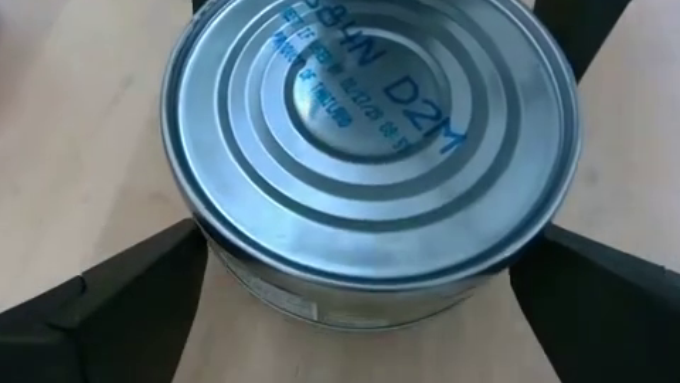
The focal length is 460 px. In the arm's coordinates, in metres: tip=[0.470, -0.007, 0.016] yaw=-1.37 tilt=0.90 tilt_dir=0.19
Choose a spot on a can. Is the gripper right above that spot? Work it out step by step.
Can: pixel (370, 132)
Where the gripper would land: (352, 229)
Offset right in the image ≈ 0.000 m
Offset up in the image ≈ 0.005 m
Image right, in the arm's axes = (cos(yaw), sin(yaw)) = (cos(-1.37), sin(-1.37)) = (0.199, -0.980)
Image up, in the arm's axes = (-sin(yaw), cos(yaw)) = (0.980, 0.199)
Move = offset right · image right + offset up · image up = 0.000 · (0.199, -0.980) + 0.005 · (0.980, 0.199) = (0.005, 0.001) m
Target = tip + move = (0.470, -0.007) + (0.005, 0.001) = (0.475, -0.006) m
Distance to move = √(0.005² + 0.001²) = 0.005 m
Lined up (within 0.02 m)? 0.005 < 0.02, so yes
